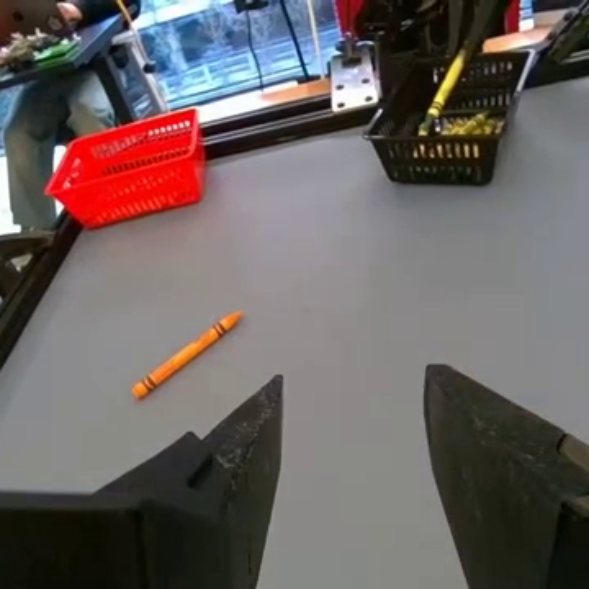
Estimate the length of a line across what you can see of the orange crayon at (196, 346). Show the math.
True span ≈ 9.2 cm
Edge pixels: (132, 396), (240, 313)
Apparent span = √((240 − 132)² + (396 − 313)²) = 136 px
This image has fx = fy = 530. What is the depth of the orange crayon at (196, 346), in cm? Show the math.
Depth = focal length × true span / apparent span = 530 × 9.2 / 136 = 35.9 cm
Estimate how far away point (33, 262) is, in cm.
48.9
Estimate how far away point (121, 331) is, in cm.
40.8
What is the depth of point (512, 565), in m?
0.068
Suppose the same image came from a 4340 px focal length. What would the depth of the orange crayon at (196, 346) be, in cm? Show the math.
Depth = focal length × true span / apparent span = 4340 × 9.2 / 136 = 293.6 cm
